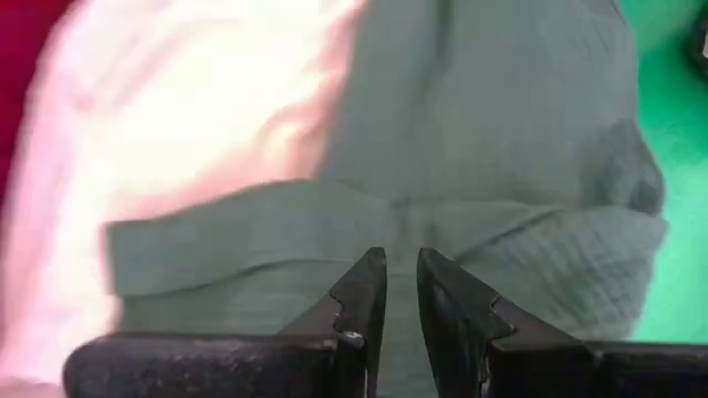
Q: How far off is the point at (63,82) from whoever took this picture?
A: 17.2 cm.
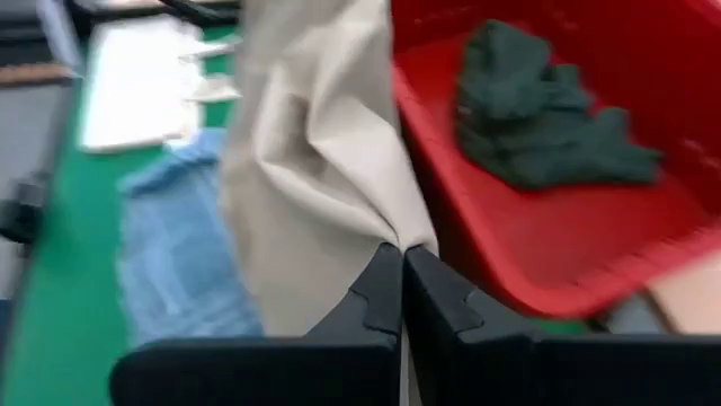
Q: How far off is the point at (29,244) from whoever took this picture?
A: 50.3 cm.
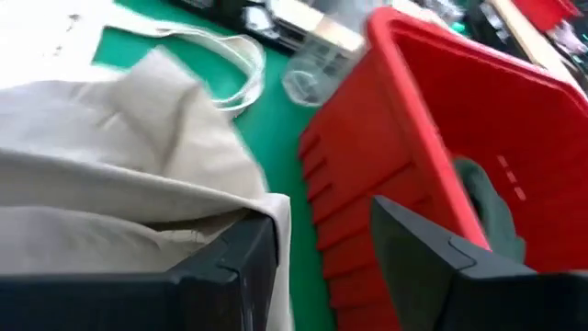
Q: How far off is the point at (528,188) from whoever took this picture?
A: 50.9 cm.
